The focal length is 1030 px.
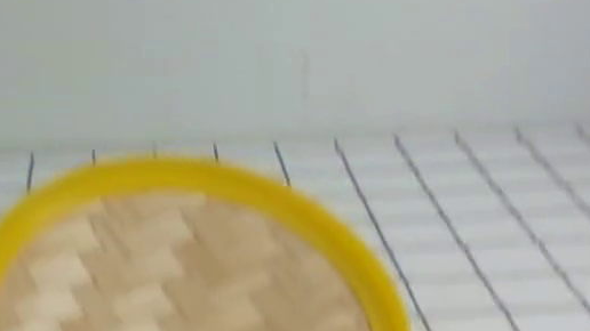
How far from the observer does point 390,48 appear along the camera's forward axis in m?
0.819

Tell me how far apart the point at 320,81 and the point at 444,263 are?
0.218m

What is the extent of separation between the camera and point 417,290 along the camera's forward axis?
630 mm

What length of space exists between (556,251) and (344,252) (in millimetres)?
178

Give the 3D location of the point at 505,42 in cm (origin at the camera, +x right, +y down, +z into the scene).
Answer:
(15.9, -9.2, 83.0)

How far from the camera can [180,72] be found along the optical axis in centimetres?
80.2

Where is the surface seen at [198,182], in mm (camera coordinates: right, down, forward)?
(-54, 9, 587)

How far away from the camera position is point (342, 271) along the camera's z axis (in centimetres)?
55.8

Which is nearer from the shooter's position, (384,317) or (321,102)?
(384,317)

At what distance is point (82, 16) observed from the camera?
0.772 m

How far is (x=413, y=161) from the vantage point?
2.650 ft

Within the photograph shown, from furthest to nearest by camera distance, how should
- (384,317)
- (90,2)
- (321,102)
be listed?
(321,102)
(90,2)
(384,317)

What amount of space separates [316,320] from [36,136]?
14.06 inches

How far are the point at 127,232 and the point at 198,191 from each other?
1.97 inches

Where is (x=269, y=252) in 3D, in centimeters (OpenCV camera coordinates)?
(-1.4, 4.8, 57.0)

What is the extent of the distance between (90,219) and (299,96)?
0.992 ft

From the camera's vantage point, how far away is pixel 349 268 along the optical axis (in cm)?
55.8

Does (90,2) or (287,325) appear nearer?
(287,325)

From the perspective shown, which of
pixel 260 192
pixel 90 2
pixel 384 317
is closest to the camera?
pixel 384 317

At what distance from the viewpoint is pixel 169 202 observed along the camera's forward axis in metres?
0.581

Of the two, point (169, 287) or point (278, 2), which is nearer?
point (169, 287)

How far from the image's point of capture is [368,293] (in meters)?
0.544

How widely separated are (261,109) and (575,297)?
0.989 ft
